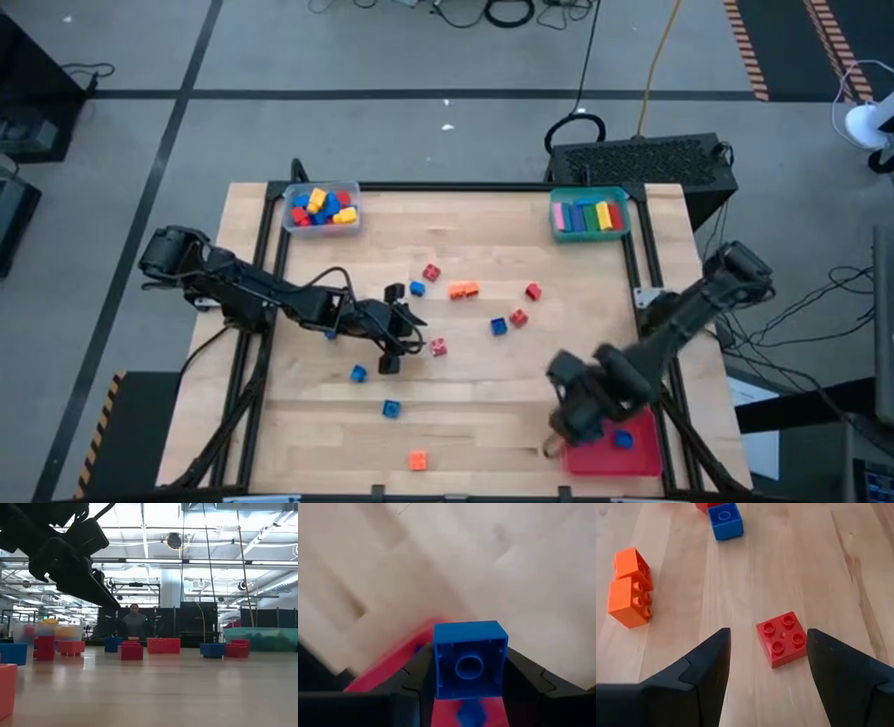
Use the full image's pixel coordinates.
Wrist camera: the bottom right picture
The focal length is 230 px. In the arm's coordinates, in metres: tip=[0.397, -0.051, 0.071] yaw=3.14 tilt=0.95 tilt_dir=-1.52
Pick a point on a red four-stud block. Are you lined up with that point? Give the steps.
Red four-stud block: pixel (781, 639)
Going straight down, the gripper lands at: (769, 683)
Gap right in the picture ≈ 0.011 m
Gap up in the picture ≈ 0.027 m
Picture right, in the arm's axes = (cos(yaw), sin(yaw)) = (cos(3.14), sin(3.14)) = (-1.000, 0.002)
Picture up, in the arm's axes = (-sin(yaw), cos(yaw)) = (-0.002, -1.000)
Move = gap right · picture right + gap up · picture up = 0.011 · (-1.000, 0.002) + 0.027 · (-0.002, -1.000) = (-0.011, -0.027) m
New position = tip + move = (0.397, -0.051) + (-0.011, -0.027) = (0.386, -0.078) m
Length of the move = √((-0.011)² + (-0.027)²) = 0.029 m
Lined up (within 0.02 m)? 0.029 ≥ 0.02, so no
